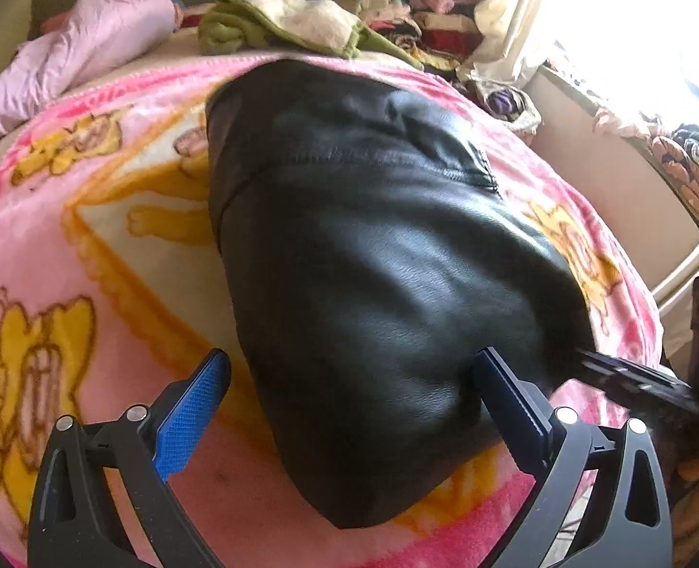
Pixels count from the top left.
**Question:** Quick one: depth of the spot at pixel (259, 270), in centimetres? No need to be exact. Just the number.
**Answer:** 12

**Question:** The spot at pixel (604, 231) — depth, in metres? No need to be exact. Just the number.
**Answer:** 0.36

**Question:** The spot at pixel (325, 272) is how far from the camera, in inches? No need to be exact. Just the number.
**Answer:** 4

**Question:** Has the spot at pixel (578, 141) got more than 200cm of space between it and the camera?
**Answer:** no

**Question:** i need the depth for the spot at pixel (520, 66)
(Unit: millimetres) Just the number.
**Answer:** 1209

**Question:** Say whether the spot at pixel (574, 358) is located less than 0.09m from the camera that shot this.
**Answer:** no

